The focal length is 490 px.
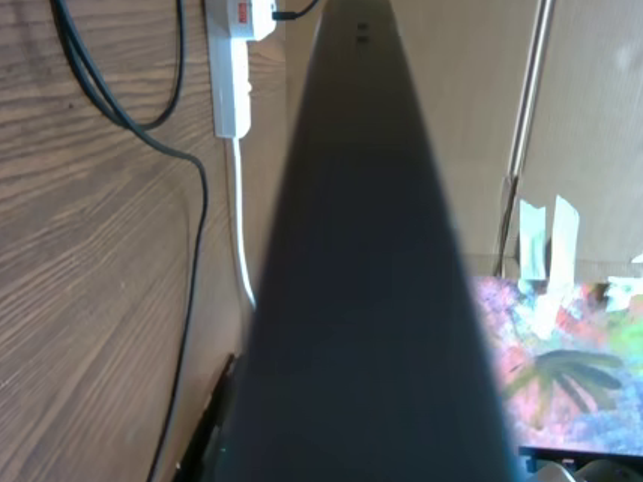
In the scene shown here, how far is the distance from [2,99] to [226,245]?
1.194 feet

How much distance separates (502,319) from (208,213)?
0.795m

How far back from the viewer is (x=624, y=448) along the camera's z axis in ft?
3.981

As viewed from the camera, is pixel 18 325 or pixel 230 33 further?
pixel 230 33

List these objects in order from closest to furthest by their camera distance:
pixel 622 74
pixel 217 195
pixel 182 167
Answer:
1. pixel 182 167
2. pixel 217 195
3. pixel 622 74

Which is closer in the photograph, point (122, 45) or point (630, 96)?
point (122, 45)

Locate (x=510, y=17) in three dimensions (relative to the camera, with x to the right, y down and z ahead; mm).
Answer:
(329, -391, 820)

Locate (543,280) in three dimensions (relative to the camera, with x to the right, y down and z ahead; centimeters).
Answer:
(48.0, 8.5, 102.1)

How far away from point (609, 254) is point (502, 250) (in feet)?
0.743

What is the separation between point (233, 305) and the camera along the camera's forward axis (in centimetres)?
64.4

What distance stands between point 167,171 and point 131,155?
0.202ft

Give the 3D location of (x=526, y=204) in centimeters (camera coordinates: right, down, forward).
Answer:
(41.3, -7.3, 95.3)

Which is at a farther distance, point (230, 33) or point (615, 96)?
point (615, 96)

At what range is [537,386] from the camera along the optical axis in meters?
1.157

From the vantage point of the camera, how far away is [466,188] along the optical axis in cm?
95.1

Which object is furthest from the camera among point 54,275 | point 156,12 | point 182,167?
point 182,167

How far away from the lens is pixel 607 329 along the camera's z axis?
3.491 ft

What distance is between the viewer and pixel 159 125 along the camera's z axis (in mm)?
394

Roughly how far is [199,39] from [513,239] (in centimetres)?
75.8

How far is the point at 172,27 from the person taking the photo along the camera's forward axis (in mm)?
406

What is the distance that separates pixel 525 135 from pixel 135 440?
953 mm

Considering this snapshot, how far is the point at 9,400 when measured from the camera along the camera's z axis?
0.254 meters

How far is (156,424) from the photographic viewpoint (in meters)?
0.076
